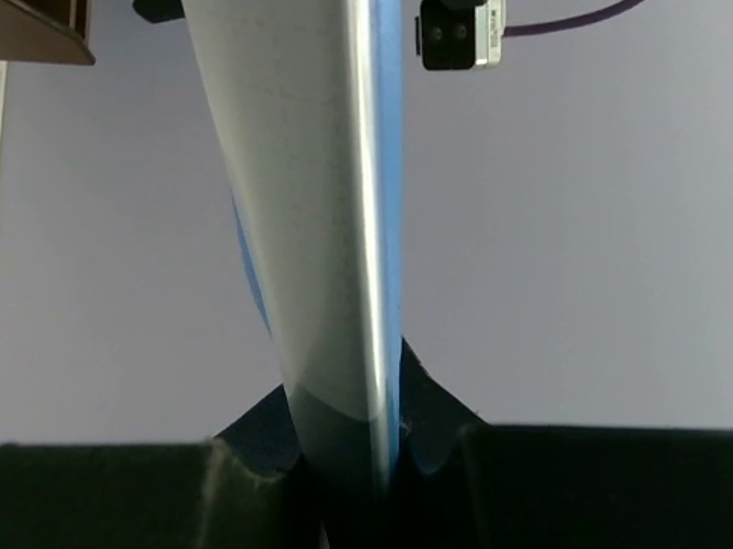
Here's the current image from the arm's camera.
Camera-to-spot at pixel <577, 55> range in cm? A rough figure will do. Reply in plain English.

About 69cm.

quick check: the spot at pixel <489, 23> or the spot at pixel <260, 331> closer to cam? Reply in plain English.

The spot at pixel <489, 23>, I think.

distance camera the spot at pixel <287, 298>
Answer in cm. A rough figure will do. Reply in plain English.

That's 6cm.

